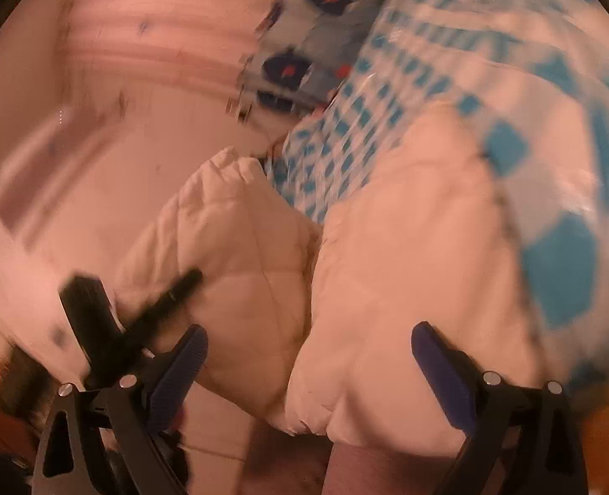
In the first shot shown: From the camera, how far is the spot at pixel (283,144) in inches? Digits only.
43.1
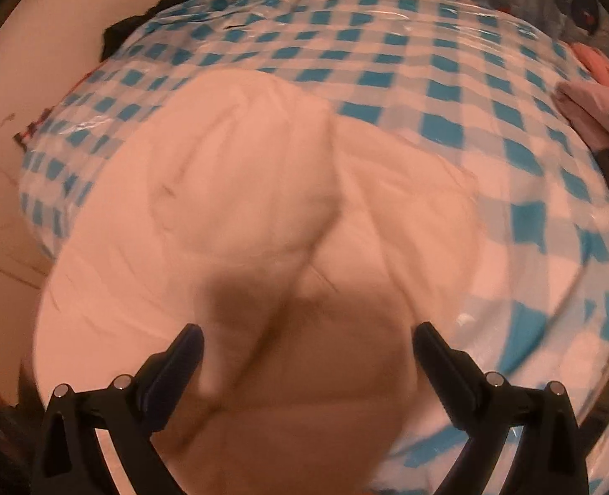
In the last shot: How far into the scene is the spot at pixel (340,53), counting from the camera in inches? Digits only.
15.6
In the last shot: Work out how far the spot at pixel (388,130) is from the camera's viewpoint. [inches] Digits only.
10.2
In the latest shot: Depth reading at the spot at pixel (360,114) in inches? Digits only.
11.2
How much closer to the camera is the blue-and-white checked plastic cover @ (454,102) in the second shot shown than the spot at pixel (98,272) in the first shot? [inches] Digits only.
24.7
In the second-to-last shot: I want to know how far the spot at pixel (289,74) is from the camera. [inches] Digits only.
41.0
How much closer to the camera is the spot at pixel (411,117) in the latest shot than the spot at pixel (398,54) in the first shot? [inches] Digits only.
9.7
